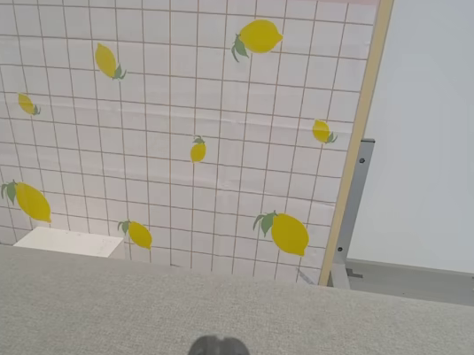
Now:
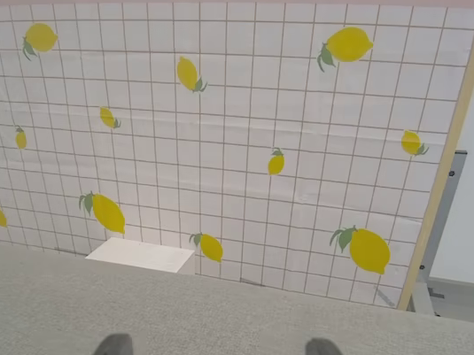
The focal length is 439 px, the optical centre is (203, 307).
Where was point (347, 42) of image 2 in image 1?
[259, 33]
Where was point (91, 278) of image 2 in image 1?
[8, 263]
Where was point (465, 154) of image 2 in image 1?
[373, 142]
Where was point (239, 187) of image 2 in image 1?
[164, 174]
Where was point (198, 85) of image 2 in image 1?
[117, 72]
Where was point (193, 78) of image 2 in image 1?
[112, 65]
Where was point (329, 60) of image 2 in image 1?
[242, 51]
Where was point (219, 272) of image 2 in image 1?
[149, 258]
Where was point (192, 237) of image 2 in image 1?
[120, 225]
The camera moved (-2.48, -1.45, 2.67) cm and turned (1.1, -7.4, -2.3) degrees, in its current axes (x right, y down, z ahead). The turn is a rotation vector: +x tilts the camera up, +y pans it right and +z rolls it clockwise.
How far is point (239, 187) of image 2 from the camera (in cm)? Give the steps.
Same point in image 1: (164, 174)
Lens distortion: small
With the camera's turn undone = (164, 174) rotated by (-1.1, 7.4, 2.3) degrees = (226, 183)
Shift in x = 226 - 239 = -13 px
Pixels from centre = 226 - 203 = 23 px
Depth = (focal length × move right - pixels from centre × move ahead) / shift = (439 × (-2.48) - 23 × 2.67) / (-13) = (-1088.72 - 61.41) / (-13) = -1150.13 / (-13) = 88.5 cm
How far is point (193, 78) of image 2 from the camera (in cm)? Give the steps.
Same point in image 1: (112, 65)
Lens distortion: small
With the camera's turn undone = (112, 65) rotated by (-1.1, 7.4, 2.3) degrees = (180, 78)
Shift in x = 180 - 193 = -13 px
Pixels from centre = 180 - 203 = -23 px
Depth = (focal length × move right - pixels from centre × move ahead) / shift = (439 × (-2.48) - (-23) × 2.67) / (-13) = (-1088.72 - (-61.41)) / (-13) = -1027.31 / (-13) = 79.0 cm
